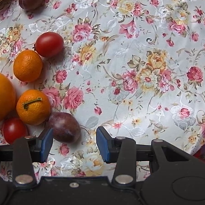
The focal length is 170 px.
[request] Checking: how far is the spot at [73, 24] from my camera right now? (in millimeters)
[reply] 211 mm
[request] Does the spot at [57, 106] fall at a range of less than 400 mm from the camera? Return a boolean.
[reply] True
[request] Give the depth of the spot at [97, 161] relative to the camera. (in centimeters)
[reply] 19.1 cm
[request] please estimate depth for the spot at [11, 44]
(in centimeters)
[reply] 21.3 cm
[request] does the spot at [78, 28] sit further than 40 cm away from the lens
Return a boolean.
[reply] False
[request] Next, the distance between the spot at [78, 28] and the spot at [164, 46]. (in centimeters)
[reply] 11.8 cm
